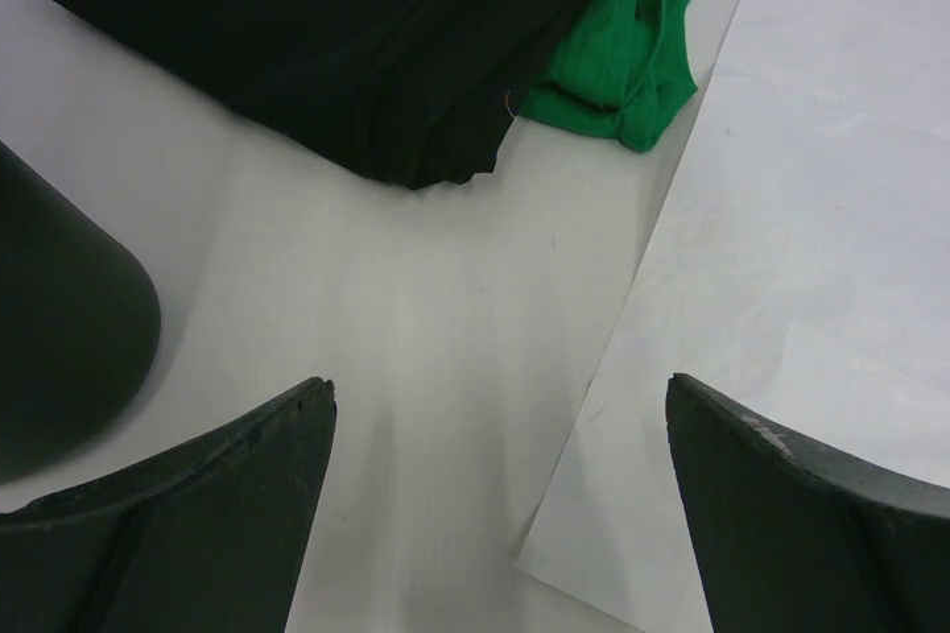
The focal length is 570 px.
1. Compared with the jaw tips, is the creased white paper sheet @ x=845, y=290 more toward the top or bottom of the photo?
The creased white paper sheet @ x=845, y=290 is nearer the top of the photo than the jaw tips.
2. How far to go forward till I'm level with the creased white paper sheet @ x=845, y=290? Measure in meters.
0.071 meters more.
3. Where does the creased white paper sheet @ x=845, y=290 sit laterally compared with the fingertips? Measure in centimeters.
Looks like 13.7 centimeters right.
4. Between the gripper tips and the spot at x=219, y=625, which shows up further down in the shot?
In the shot, the spot at x=219, y=625 appears further down.
